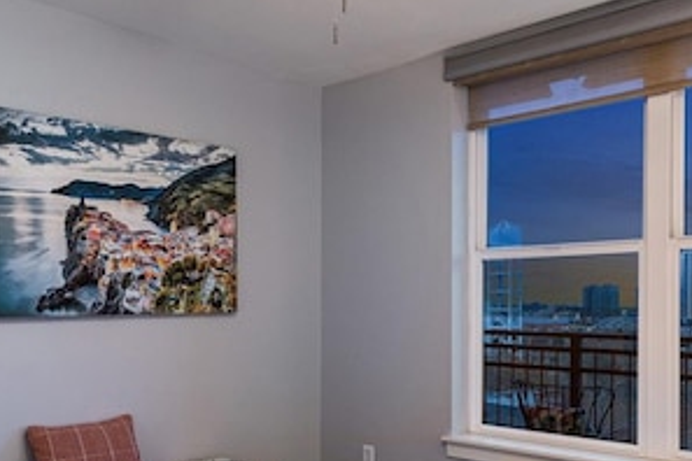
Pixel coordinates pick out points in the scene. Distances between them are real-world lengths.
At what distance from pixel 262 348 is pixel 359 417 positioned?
680 mm

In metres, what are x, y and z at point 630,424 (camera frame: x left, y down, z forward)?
(-1.27, 0.88, 3.33)

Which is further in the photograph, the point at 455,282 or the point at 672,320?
the point at 455,282

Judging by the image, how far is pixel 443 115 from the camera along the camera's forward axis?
3.94 metres

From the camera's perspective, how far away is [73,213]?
10.9 feet

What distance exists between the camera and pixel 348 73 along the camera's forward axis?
4.27 m

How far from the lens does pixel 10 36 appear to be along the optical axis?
3.20 metres

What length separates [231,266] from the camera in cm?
397

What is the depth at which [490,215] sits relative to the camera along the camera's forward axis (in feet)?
12.8

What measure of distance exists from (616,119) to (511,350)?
1.20 metres

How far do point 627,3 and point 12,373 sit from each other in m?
2.98

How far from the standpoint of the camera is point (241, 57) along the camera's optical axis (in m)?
4.00

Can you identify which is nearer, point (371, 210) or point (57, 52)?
point (57, 52)

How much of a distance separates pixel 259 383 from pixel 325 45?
1789mm

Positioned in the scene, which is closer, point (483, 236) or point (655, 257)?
point (655, 257)

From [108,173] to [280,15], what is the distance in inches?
41.0

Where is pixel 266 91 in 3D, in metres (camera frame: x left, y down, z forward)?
(0.44, -0.74, 4.27)

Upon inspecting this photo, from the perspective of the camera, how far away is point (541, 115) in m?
3.63

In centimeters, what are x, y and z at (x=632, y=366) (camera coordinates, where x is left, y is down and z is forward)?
(-127, 61, 334)

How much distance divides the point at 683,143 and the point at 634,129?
23cm

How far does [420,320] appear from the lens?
3.93 metres
